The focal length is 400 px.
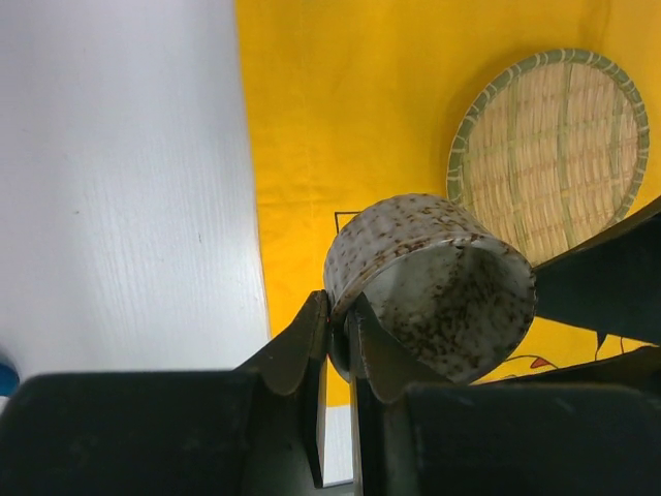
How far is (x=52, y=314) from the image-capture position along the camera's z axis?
12.09 inches

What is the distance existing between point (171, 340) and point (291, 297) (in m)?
0.10

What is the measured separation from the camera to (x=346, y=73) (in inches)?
11.36

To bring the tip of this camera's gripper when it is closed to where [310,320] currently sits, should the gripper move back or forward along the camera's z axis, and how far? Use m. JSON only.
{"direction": "back", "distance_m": 0.039}

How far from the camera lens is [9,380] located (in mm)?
311

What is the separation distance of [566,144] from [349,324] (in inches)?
12.24

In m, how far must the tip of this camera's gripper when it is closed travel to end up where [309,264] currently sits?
0.18

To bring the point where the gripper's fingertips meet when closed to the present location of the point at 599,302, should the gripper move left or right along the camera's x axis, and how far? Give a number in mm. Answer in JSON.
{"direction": "right", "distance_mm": 113}

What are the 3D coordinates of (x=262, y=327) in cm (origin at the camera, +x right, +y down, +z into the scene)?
(-6.2, 6.6, 34.2)

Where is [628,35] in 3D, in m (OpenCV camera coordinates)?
(0.232, -0.169, 0.317)

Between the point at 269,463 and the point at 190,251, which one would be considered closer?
the point at 269,463

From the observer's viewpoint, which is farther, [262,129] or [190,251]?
[190,251]

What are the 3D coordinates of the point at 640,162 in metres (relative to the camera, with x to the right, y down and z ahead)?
(0.257, -0.072, 0.335)

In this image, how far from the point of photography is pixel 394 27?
0.932 ft

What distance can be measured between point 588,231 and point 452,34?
20.6cm

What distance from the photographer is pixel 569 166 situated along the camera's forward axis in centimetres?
33.8

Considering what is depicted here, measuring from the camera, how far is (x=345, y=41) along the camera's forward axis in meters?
0.28

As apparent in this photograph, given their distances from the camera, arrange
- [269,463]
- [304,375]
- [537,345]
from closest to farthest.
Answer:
[269,463], [304,375], [537,345]

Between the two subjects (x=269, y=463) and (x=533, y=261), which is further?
(x=533, y=261)

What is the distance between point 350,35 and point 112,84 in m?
0.17

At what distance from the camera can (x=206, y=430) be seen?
0.102 feet

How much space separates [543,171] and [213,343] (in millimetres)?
313

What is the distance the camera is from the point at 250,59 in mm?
274

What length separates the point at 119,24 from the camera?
0.26m

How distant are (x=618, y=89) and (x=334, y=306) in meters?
0.33

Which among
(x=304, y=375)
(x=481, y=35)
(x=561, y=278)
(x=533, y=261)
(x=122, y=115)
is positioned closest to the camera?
(x=304, y=375)

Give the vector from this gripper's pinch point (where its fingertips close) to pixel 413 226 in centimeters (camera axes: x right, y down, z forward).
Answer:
(2.3, -2.6, -2.7)
